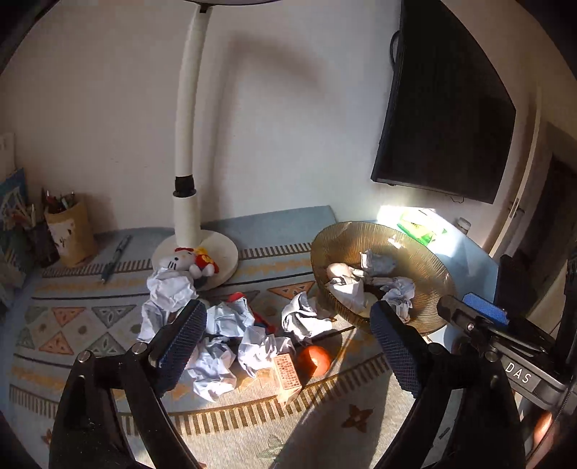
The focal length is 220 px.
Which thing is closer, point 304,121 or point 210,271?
point 210,271

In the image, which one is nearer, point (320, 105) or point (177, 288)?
point (177, 288)

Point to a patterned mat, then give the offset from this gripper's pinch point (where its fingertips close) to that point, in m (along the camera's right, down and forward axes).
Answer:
(108, 324), offset (-0.261, 0.088, 0.099)

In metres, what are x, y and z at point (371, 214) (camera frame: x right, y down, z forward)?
(0.254, -0.079, 0.621)

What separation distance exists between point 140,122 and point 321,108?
1.162ft

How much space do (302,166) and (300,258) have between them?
0.650 feet

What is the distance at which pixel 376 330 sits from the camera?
10.1 cm

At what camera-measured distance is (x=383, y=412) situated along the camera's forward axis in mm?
195

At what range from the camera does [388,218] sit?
65.3 centimetres

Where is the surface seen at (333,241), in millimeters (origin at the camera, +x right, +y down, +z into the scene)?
(90, 2, 412)

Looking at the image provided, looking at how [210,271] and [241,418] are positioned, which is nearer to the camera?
[241,418]

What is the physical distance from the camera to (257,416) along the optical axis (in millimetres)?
186

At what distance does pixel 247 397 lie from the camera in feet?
0.671

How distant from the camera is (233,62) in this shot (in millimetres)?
288

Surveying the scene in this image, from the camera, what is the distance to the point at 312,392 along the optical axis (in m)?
0.220

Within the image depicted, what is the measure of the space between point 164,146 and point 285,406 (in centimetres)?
44.2

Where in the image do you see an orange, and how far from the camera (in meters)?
[315,359], 0.226 meters

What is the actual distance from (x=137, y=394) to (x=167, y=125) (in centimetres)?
40.5

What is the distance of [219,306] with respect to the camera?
24.2 cm
